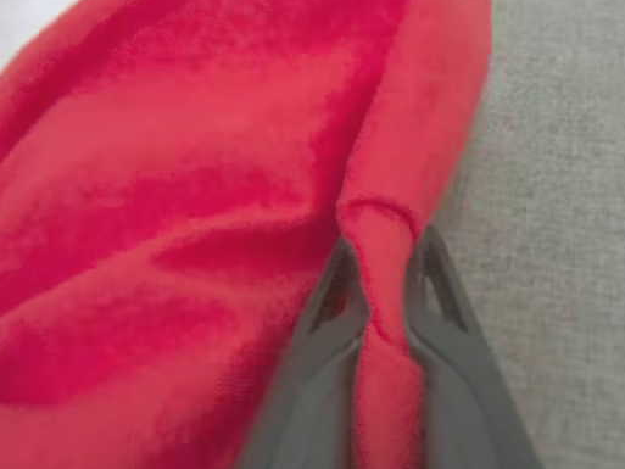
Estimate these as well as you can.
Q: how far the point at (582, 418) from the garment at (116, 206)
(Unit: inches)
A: 3.9in
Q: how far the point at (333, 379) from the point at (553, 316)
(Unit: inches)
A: 2.7in
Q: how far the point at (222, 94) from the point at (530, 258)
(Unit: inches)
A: 3.0in
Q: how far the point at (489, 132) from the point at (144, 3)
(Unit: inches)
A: 3.4in
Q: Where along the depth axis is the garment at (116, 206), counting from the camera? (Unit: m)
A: 0.119m
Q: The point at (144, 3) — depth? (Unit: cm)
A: 12.6cm
